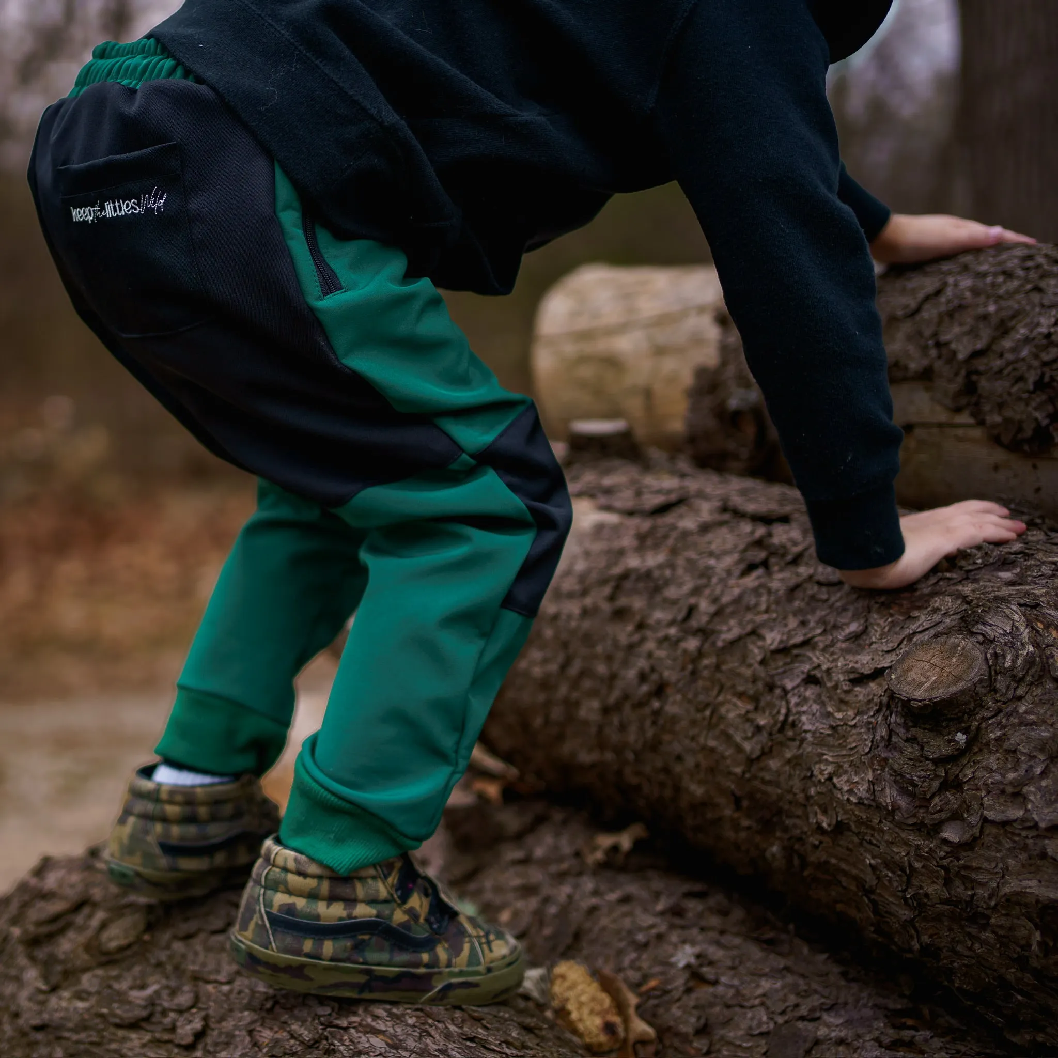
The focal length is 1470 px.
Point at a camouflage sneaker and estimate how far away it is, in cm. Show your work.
Location: (368, 935)
Opposite edges: (241, 906), (523, 969)
Span in pixels = √((523 - 241)² + (969 - 906)²) = 289 px
Actual span ≈ 17.6 cm
Distance from the camera = focal length · actual span / span in pixels = 1470 · 17.6 / 289 = 89.5 cm
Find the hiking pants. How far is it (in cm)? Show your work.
Location: (322, 453)
Opposite edges: (131, 47), (442, 808)
Span in pixels = √((442 - 131)² + (808 - 47)²) = 822 px
Actual span ≈ 49.3 cm
Distance from the camera = focal length · actual span / span in pixels = 1470 · 49.3 / 822 = 88.2 cm
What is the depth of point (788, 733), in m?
0.985
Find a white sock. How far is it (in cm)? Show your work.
Location: (185, 777)
Opposite edges: (152, 774), (234, 781)
Span in pixels = √((234 - 152)² + (781 - 774)²) = 82 px
Actual span ≈ 5.6 cm
Distance from the camera = focal length · actual span / span in pixels = 1470 · 5.6 / 82 = 100.4 cm
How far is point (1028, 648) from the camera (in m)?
0.871
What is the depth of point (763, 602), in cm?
105.3
